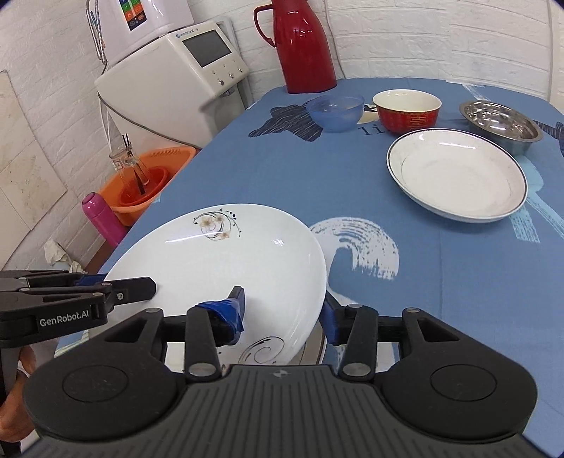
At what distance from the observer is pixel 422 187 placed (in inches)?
10.36

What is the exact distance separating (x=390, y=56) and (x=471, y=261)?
2.065ft

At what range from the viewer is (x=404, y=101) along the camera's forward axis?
0.369m

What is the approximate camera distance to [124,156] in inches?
25.16

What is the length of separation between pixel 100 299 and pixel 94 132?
94.5cm

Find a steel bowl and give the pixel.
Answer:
(501, 122)

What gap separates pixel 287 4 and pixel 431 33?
0.377 m

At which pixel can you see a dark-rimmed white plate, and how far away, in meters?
(455,173), 0.267 meters

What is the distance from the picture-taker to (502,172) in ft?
0.757

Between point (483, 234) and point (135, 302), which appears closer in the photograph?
point (135, 302)

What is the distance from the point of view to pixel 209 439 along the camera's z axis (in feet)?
0.115

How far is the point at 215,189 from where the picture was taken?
378 millimetres

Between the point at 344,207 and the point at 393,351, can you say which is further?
the point at 344,207

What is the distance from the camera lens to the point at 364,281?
21.5cm

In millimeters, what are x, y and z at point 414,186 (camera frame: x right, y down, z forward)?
(148, -48, 265)

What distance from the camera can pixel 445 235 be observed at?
22.1cm

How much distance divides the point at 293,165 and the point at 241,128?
9.13 inches

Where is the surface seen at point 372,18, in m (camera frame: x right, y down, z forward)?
(0.236, -0.550, 0.493)

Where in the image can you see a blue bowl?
(335, 111)

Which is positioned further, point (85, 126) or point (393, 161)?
point (85, 126)

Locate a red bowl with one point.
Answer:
(407,109)
